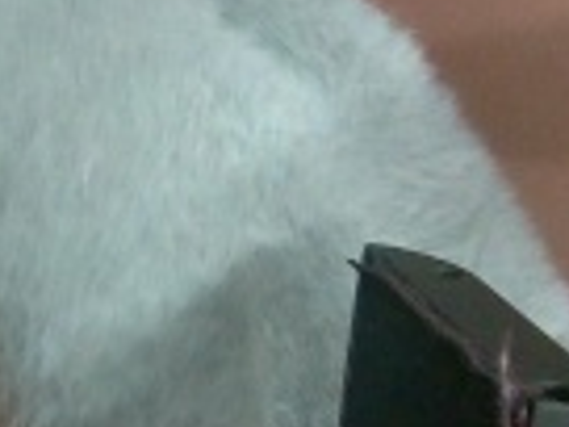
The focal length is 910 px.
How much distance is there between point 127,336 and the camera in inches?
3.61

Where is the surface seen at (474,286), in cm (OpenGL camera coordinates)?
(1.7, -0.7, -9.3)

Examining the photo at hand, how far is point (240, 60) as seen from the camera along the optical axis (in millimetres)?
116

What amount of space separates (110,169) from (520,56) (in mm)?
102

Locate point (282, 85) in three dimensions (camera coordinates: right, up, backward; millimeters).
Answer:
(-1, 16, -118)

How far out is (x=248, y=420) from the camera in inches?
3.79

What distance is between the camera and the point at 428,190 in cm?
12.7

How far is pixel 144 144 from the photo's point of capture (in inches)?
3.97

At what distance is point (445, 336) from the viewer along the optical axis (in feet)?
0.271

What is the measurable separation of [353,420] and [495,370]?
2.6 centimetres

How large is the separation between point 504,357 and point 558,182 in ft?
0.353

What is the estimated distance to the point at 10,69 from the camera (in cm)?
9.8

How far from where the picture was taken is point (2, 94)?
0.096 m

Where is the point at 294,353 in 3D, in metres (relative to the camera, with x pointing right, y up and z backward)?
(0.001, -0.015, -0.101)

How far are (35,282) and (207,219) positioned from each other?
0.068 feet

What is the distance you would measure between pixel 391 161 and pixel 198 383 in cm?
4.4

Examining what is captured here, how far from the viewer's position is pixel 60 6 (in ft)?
0.343
